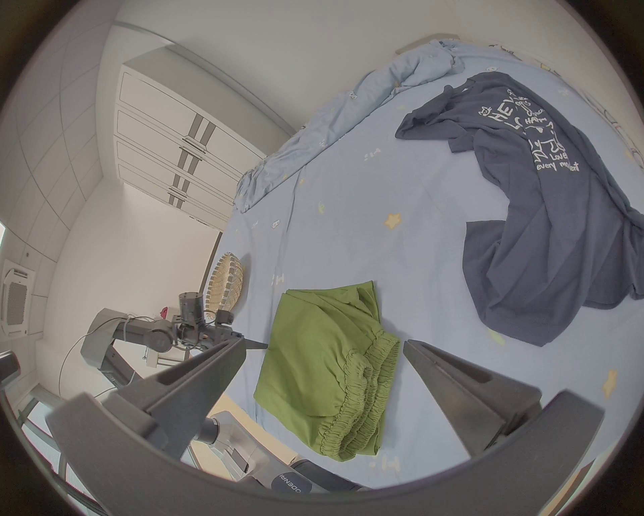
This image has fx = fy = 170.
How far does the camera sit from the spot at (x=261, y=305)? 48.9 centimetres.
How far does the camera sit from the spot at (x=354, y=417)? 18.0 centimetres.
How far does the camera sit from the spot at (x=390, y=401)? 18.5 centimetres.
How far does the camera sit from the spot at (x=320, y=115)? 68.7 centimetres.
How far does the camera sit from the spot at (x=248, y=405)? 35.7 centimetres.
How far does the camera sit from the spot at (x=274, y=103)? 122.6 centimetres.
